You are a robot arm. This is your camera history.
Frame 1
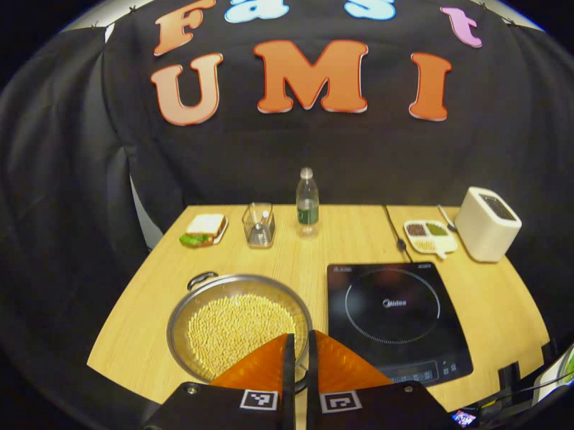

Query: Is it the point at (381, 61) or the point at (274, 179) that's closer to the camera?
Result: The point at (381, 61).
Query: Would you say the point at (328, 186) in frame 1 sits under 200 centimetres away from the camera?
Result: Yes.
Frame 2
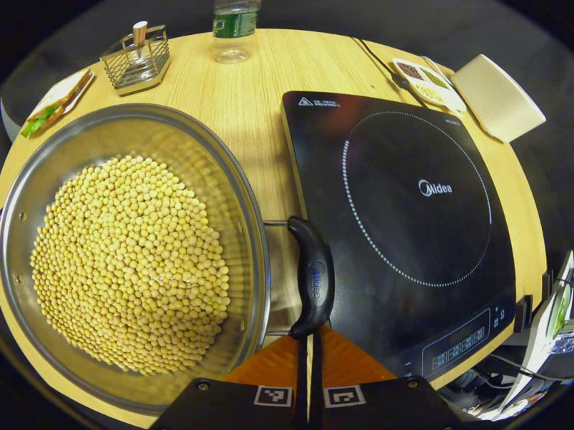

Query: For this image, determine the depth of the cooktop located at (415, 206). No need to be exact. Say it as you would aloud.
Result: Sixteen centimetres.
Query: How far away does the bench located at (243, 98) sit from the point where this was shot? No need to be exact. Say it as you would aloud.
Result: Twenty-two centimetres.
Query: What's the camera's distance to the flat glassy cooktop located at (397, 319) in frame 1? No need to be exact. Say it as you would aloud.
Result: Thirty-two centimetres.
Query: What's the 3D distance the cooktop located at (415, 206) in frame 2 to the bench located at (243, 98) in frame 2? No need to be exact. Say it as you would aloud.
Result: Twenty-one centimetres.
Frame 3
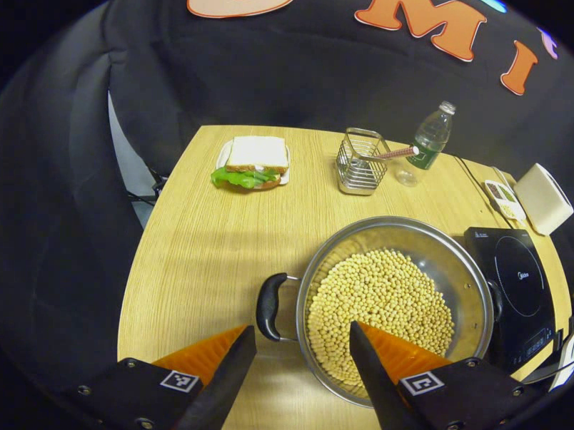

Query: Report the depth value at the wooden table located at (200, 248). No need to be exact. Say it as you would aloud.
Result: Thirty centimetres.
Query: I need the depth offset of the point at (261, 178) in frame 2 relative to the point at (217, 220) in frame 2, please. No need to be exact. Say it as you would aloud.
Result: Three centimetres.
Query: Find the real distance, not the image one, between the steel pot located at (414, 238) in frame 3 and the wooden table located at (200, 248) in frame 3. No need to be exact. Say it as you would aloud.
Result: Thirty centimetres.
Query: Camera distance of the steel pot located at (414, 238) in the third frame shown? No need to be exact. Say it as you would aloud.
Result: Twenty-eight centimetres.
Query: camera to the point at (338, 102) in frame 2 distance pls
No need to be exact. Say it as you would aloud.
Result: Eighteen centimetres.
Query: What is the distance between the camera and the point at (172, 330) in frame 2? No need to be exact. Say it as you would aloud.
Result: Fourteen centimetres.
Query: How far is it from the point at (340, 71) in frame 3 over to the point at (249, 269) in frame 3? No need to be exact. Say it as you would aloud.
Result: Forty-eight centimetres.
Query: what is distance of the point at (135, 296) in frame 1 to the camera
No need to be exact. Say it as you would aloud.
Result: Forty-six centimetres.
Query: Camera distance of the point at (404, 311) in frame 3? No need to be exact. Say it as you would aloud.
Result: Twenty-five centimetres.
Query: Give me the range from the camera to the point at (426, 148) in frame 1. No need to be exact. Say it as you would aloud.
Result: Sixty-one centimetres.
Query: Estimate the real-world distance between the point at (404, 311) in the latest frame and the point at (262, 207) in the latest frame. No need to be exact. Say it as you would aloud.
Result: Twenty-eight centimetres.
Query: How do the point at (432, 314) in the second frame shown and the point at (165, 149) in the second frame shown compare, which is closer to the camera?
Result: The point at (432, 314) in the second frame shown.
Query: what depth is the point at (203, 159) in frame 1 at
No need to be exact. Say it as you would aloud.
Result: Seventy-two centimetres.
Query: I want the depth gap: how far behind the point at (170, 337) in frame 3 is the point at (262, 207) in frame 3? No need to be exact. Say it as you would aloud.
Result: Fifteen centimetres.
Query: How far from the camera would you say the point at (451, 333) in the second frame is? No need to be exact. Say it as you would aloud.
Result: Thirteen centimetres.
